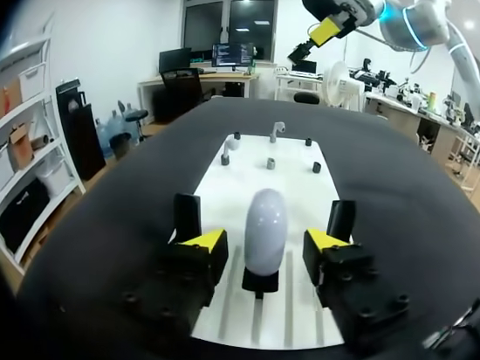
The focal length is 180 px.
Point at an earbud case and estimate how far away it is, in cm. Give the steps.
Location: (265, 223)
Edge pixels: (244, 232), (287, 232)
Size in the image = 287 - 244 = 43 px
Physical size ≈ 2.3 cm
Distance from the camera = focal length * physical size / size in the image = 180 * 2.3 / 43 = 9.6 cm
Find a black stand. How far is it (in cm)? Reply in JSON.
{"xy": [258, 281], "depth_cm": 8.9}
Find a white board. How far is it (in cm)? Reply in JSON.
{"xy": [240, 170], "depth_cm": 22.7}
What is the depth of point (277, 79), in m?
2.272
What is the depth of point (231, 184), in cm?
20.2
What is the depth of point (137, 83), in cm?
200.9
